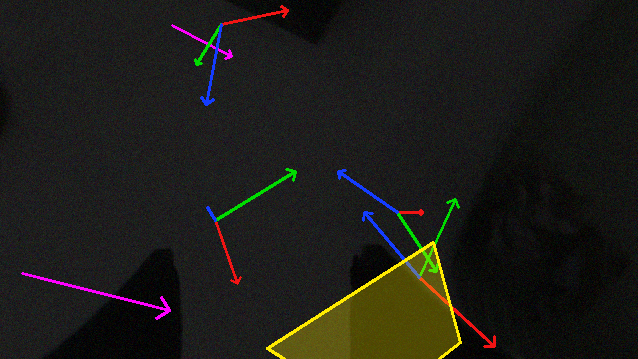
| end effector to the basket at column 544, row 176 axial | 14.0 cm. |
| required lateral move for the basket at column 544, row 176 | Right. |
